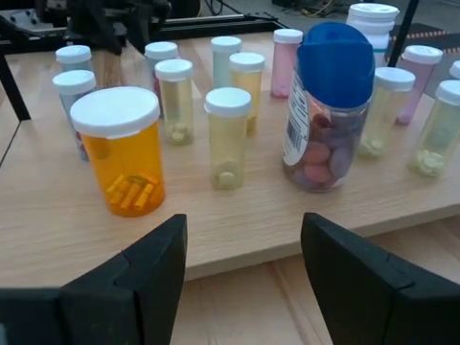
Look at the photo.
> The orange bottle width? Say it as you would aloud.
Four centimetres
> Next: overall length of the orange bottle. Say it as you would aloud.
Eight centimetres
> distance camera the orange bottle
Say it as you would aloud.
Sixteen centimetres
